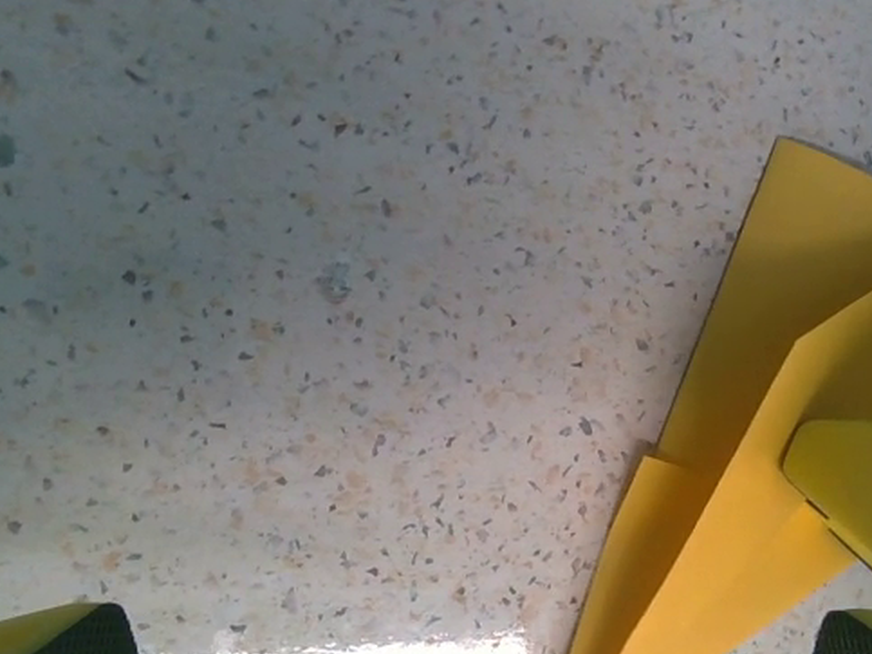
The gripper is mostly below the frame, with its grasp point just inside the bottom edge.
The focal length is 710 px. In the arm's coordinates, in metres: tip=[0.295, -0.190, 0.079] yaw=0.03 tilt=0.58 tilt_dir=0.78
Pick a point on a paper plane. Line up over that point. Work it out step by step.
Paper plane: at (733, 548)
Spot straight below the gripper: (339, 513)
Error right in the image ≈ 0.100 m
Error up in the image ≈ -0.016 m
Image right, in the arm's axes = (cos(yaw), sin(yaw)) = (cos(0.03), sin(0.03)) = (1.000, 0.030)
Image up, in the arm's axes = (-sin(yaw), cos(yaw)) = (-0.030, 1.000)
Move = error right × image right + error up × image up = 0.100 × (1.000, 0.030) + (-0.016) × (-0.030, 1.000) = (0.100, -0.013) m
Goal = tip + move = (0.295, -0.190) + (0.100, -0.013) = (0.395, -0.203) m
Length of the move = √(0.100² + (-0.013)²) = 0.101 m
Lined up before the move (within 0.02 m)? 0.101 ≥ 0.02, so no
